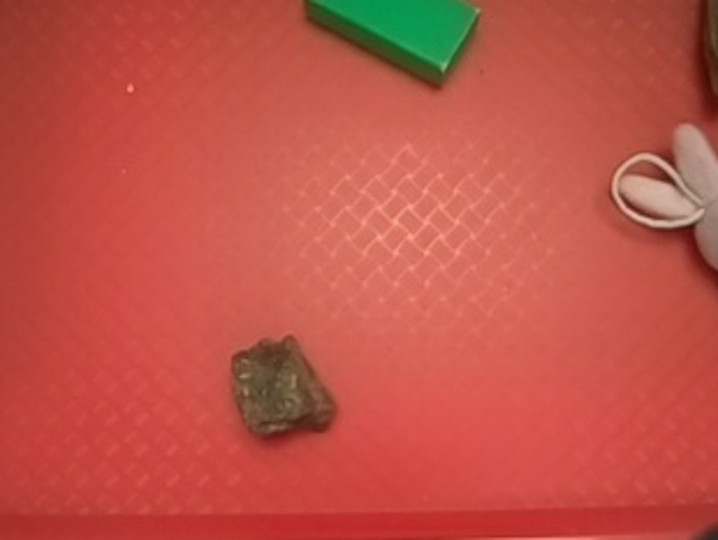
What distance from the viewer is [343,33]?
303mm

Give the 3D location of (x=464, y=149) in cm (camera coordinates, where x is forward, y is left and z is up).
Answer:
(29.6, -4.0, 4.6)

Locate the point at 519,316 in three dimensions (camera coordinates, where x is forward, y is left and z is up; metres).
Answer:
(0.283, -0.060, -0.017)

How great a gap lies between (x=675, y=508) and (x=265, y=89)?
22.1 centimetres

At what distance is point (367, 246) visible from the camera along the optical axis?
0.950ft

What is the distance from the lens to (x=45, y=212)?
11.63 inches

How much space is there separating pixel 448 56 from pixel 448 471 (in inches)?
6.01

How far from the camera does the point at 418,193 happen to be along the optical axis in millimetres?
293

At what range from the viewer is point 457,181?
0.964ft

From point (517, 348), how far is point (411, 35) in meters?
0.122

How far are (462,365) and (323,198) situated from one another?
81 millimetres

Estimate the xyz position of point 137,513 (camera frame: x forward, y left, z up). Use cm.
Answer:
(27.2, 8.1, -8.7)

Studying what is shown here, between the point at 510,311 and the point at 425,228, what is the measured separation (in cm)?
4.5

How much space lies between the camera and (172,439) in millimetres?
277

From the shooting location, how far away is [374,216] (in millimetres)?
292

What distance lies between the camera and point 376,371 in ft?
0.919

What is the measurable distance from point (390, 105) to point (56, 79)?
12.8 centimetres

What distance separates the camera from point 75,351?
285 millimetres
